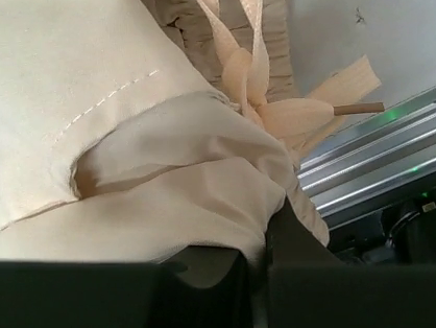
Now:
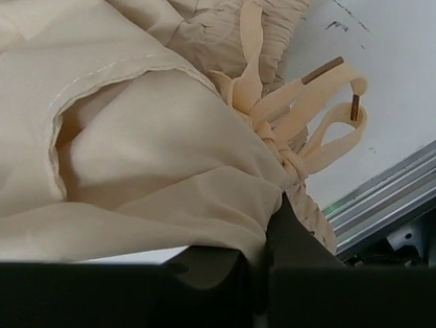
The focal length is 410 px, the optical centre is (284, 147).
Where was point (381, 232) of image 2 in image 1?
out of view
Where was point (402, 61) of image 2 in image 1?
out of view
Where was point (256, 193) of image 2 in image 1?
moved
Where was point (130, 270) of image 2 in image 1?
on the gripper
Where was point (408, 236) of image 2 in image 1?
out of view
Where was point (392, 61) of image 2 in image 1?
out of view
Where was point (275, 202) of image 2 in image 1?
on the gripper
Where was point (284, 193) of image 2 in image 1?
on the gripper
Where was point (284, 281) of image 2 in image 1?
on the gripper
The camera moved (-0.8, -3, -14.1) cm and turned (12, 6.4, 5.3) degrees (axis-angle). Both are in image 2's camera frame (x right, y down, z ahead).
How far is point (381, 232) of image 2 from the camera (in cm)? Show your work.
In image 1: out of view, so can't triangulate
Depth by eye ≈ 36.5 cm
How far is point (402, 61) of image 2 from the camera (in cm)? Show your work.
In image 1: out of view, so can't triangulate
Depth by eye ≈ 28.6 cm
